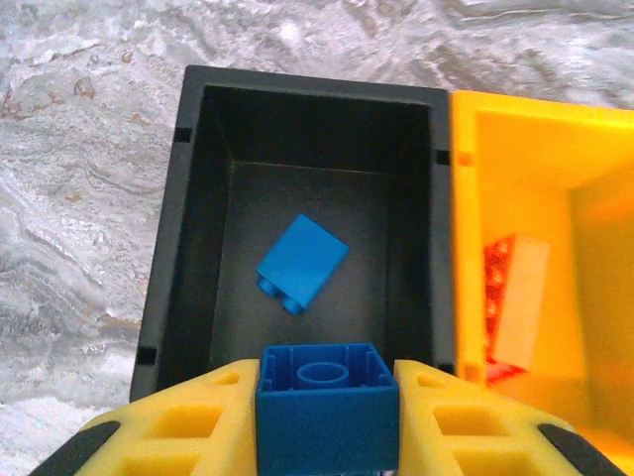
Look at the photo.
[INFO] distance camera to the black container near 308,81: 173 mm.
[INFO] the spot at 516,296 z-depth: 186 mm.
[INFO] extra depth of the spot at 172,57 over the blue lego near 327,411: 178 mm.
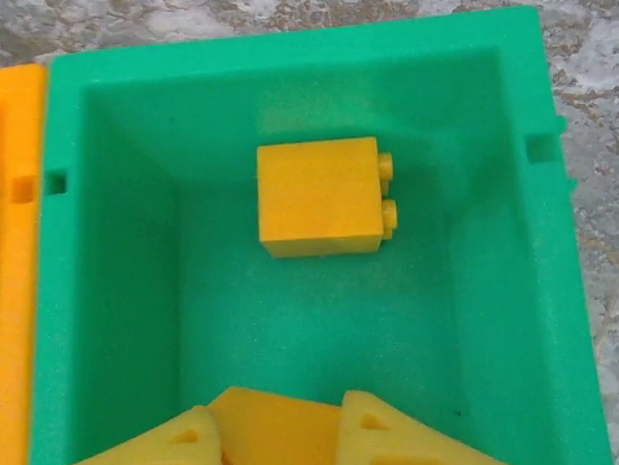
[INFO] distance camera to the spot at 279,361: 180 mm.
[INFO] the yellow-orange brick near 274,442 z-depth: 81 mm.
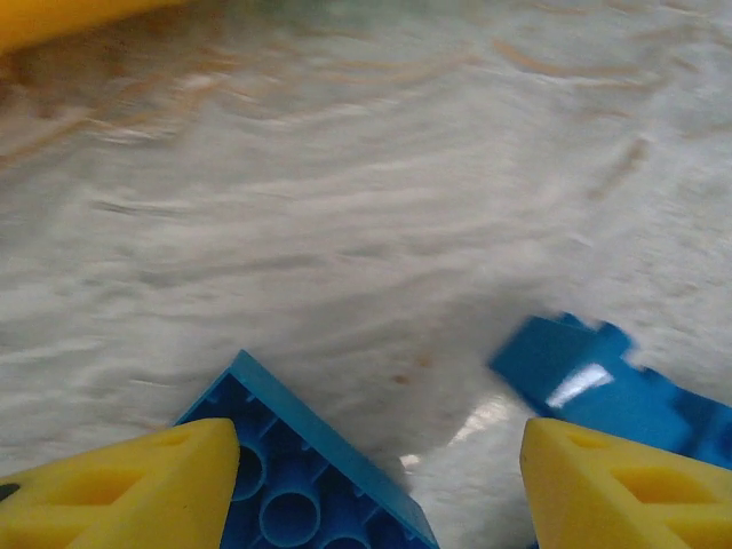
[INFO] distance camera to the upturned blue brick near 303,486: 94 mm.
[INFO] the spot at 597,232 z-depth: 126 mm.
